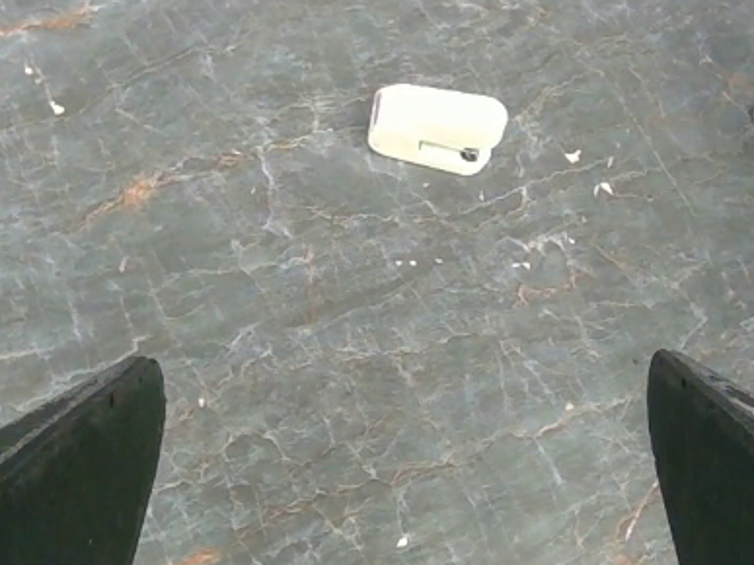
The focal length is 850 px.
real length of the white stapler @ (437, 129) in m? A rough figure will do. Tell me briefly.
Approximately 0.06 m.
the depth at the white stapler @ (437, 129) in m? A rough figure will do. Tell me briefly.
0.42 m from the camera.
